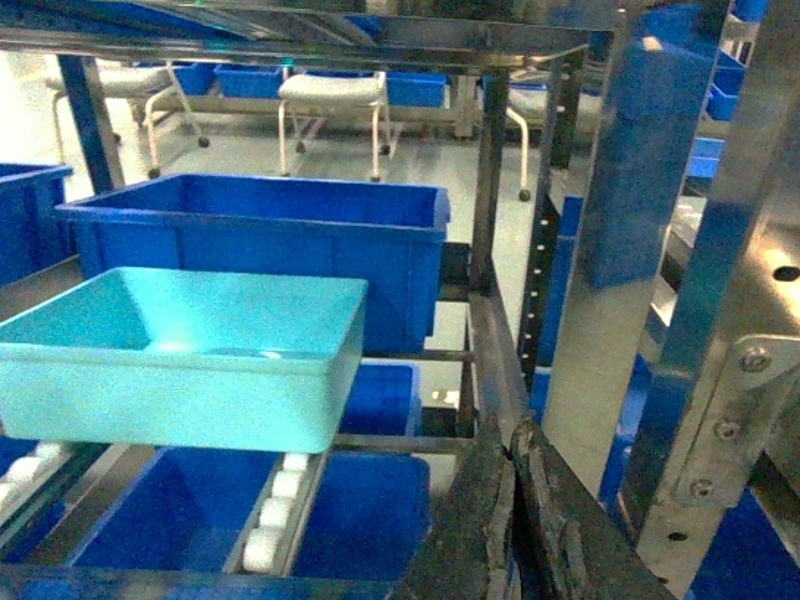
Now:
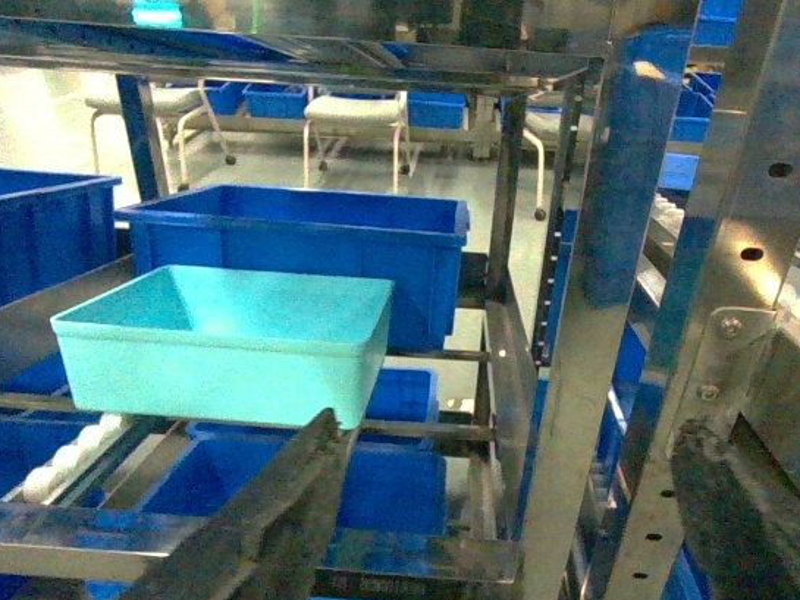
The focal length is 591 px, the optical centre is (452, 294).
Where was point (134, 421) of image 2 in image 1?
[76, 449]
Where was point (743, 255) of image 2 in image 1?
[776, 275]
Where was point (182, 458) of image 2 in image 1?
[145, 471]
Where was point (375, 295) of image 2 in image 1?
[347, 297]
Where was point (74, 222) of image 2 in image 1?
[16, 217]
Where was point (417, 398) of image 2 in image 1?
[399, 394]
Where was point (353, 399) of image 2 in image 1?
[321, 423]
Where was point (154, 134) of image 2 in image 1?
[105, 119]
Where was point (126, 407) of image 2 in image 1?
[66, 435]
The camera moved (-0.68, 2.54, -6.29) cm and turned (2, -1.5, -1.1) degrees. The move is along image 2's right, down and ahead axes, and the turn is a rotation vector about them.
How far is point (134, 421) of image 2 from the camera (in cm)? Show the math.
In image 1: (76, 449)
Lens distortion: small
With the camera's turn undone = (76, 449) rotated by (-2, 1.5, 1.1) degrees = (91, 461)
Shift in x = 91 − 134 = -43 px
Pixels from centre = 91 − 452 = -361 px
Depth = (focal length × move right − pixels from centre × move ahead) / shift = (591 × (-0.68) − (-361) × (-6.29)) / (-43) = (-401.88 − 2270.69) / (-43) = -2672.57 / (-43) = 62.2 cm
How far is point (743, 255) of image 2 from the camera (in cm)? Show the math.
In image 1: (776, 275)
Lens distortion: small
With the camera's turn undone = (776, 275) rotated by (-2, 1.5, 1.1) degrees = (796, 302)
Shift in x = 796 − 743 = 53 px
Pixels from centre = 796 − 452 = 344 px
Depth = (focal length × move right − pixels from centre × move ahead) / shift = (591 × (-0.68) − 344 × (-6.29)) / 53 = (-401.88 − (-2163.76)) / 53 = 1761.88 / 53 = 33.2 cm
